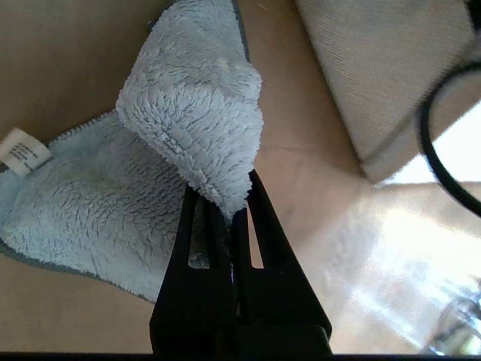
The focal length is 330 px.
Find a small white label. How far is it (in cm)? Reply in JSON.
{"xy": [22, 151], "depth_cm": 17.9}
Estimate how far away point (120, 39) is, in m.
0.21
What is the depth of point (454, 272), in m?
0.88
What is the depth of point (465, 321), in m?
1.24
